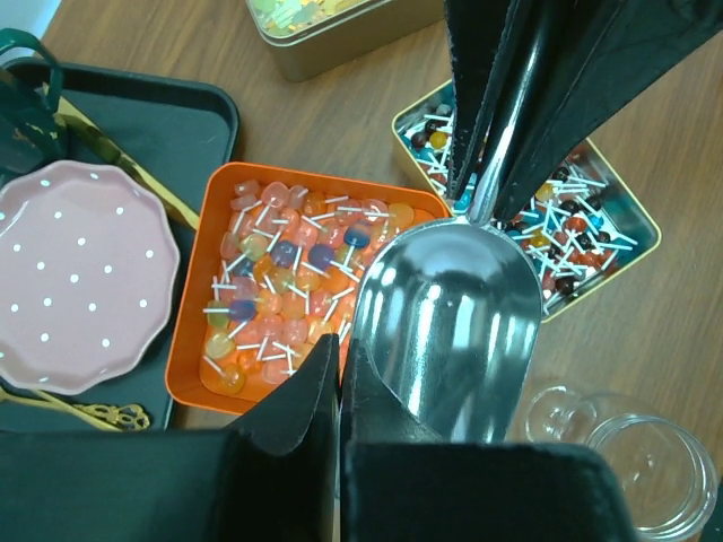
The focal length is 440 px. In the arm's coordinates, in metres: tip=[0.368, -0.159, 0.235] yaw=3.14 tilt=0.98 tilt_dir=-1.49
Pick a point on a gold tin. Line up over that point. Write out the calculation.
Gold tin: pixel (328, 36)
Going straight down, the gripper lands at: (385, 339)
Error right in the image ~ -0.042 m
Error up in the image ~ 0.242 m
Image right, in the arm's axes = (cos(yaw), sin(yaw)) = (cos(3.14), sin(3.14)) = (-1.000, 0.002)
Image up, in the arm's axes = (-sin(yaw), cos(yaw)) = (-0.002, -1.000)
Move = error right * image right + error up * image up = -0.042 * (-1.000, 0.002) + 0.242 * (-0.002, -1.000) = (0.042, -0.242) m
Target = tip + move = (0.368, -0.159) + (0.042, -0.242) = (0.410, -0.401) m
Distance to move = sqrt(0.042**2 + (-0.242)**2) = 0.246 m
Lined up before the move (within 0.02 m)? 0.246 >= 0.02, so no
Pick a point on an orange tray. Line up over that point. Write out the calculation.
Orange tray: pixel (184, 384)
Going straight down, the gripper lands at: (385, 339)
Error right in the image ~ -0.154 m
Error up in the image ~ -0.035 m
Image right, in the arm's axes = (cos(yaw), sin(yaw)) = (cos(3.14), sin(3.14)) = (-1.000, 0.002)
Image up, in the arm's axes = (-sin(yaw), cos(yaw)) = (-0.002, -1.000)
Move = error right * image right + error up * image up = -0.154 * (-1.000, 0.002) + (-0.035) * (-0.002, -1.000) = (0.154, 0.035) m
Target = tip + move = (0.368, -0.159) + (0.154, 0.035) = (0.522, -0.124) m
Distance to move = sqrt(0.154**2 + 0.035**2) = 0.158 m
Lined up before the move (within 0.02 m)? 0.158 >= 0.02, so no
